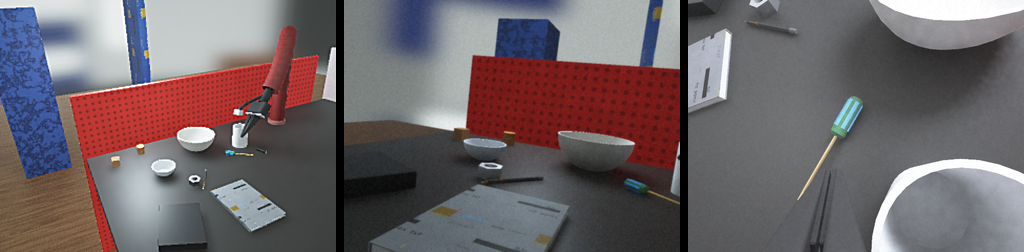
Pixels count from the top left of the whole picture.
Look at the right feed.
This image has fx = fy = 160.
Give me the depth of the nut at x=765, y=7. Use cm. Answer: 25.4 centimeters.
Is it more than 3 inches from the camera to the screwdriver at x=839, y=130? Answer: Yes.
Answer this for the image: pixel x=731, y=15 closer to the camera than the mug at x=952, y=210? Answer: No.
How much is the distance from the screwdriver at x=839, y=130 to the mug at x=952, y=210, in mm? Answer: 120 millimeters.
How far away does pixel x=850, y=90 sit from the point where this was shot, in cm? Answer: 18.7 centimeters.
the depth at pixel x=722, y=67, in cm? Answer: 24.9 centimeters.
